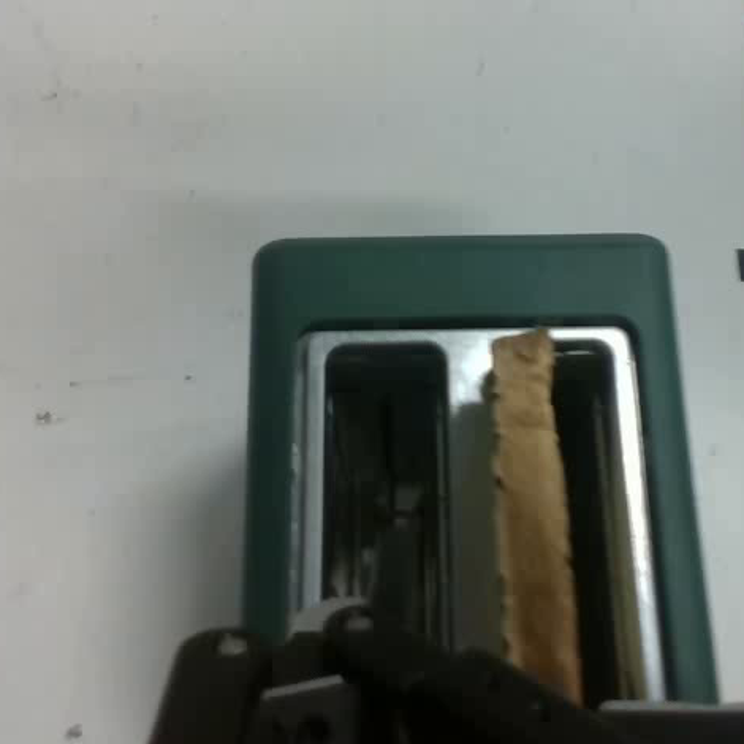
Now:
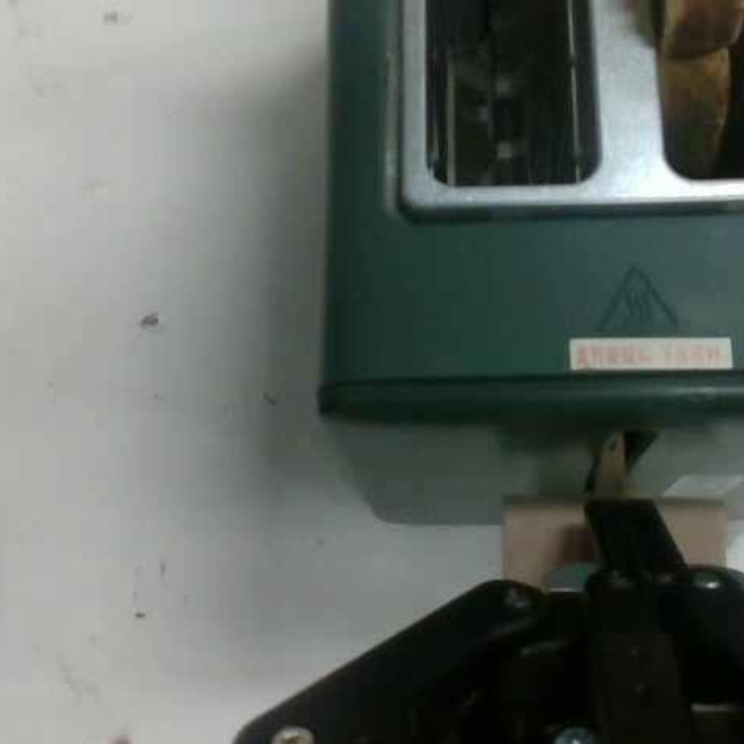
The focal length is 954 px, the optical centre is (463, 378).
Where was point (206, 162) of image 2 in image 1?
[132, 562]
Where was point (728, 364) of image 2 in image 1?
out of view
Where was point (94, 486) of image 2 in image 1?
out of view
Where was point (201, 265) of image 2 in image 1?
[124, 670]
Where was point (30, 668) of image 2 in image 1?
out of view
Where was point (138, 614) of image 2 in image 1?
out of view
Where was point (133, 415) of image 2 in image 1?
out of view
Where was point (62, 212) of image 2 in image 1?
out of view
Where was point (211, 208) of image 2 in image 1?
[135, 610]
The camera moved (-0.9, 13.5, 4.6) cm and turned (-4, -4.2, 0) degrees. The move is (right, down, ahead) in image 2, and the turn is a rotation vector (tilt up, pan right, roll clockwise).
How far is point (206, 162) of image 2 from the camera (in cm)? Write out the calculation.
In image 1: (132, 562)
Lens distortion: small
Without the rotation = (132, 562) rotated by (4, 4.2, 0) degrees = (212, 490)
Shift in y = 490 − 162 = 328 px
Pixels from centre = 490 − 378 = 112 px
Depth = (focal length × move down − pixels from centre × move ahead) ÷ shift = (954 × 13.5 − 112 × 4.6) ÷ 328 = (12879 − 515.2) ÷ 328 = 12363.8 ÷ 328 = 37.7 cm
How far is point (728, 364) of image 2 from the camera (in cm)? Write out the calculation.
In image 1: out of view, so can't triangulate
Depth by eye ≈ 18.4 cm
